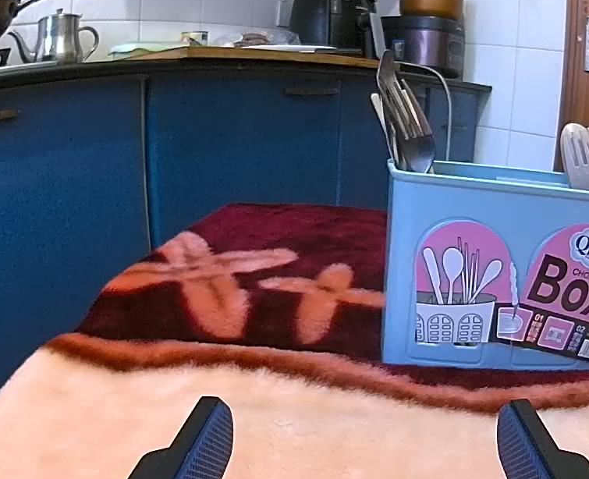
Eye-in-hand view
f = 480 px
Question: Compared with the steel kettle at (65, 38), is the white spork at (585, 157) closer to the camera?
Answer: Yes

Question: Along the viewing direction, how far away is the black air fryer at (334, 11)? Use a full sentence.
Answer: The black air fryer at (334, 11) lies at roughly 1211 millimeters from the camera.

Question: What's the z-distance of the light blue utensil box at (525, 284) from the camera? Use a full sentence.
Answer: The camera is separated from the light blue utensil box at (525, 284) by 232 millimeters.

